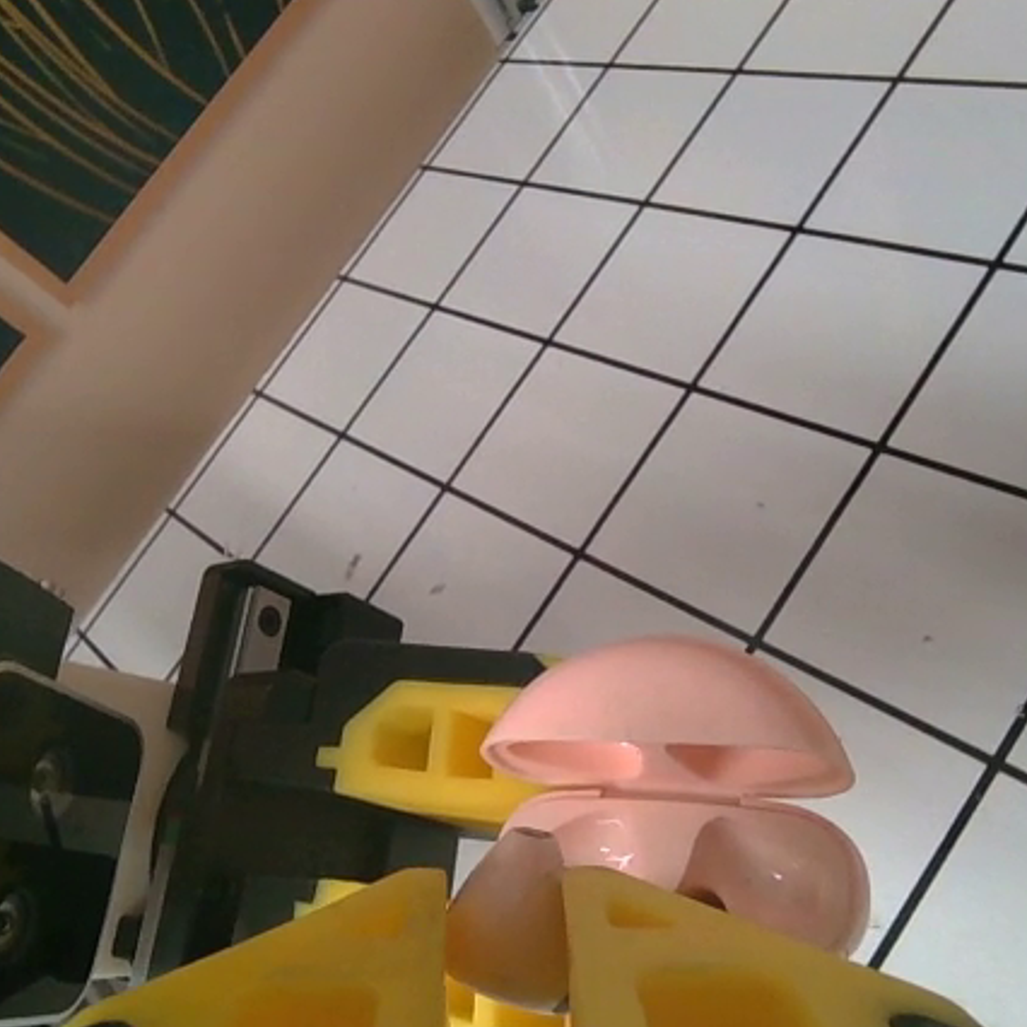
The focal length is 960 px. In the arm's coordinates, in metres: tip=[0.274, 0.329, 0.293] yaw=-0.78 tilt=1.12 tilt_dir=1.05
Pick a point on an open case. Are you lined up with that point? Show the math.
Open case: pixel (726, 837)
Spot straight below the gripper: (510, 925)
Error right in the image ≈ 0.016 m
Error up in the image ≈ 0.013 m
Image right, in the arm's axes = (cos(yaw), sin(yaw)) = (cos(-0.78), sin(-0.78)) = (0.711, -0.703)
Image up, in the arm's axes = (-sin(yaw), cos(yaw)) = (0.703, 0.711)
Move = error right × image right + error up × image up = 0.016 × (0.711, -0.703) + 0.013 × (0.703, 0.711) = (0.021, -0.002) m
New position = tip + move = (0.274, 0.329) + (0.021, -0.002) = (0.295, 0.327) m
Distance to move = √(0.021² + (-0.002)²) = 0.021 m
Lined up (within 0.02 m)? 0.021 ≥ 0.02, so no
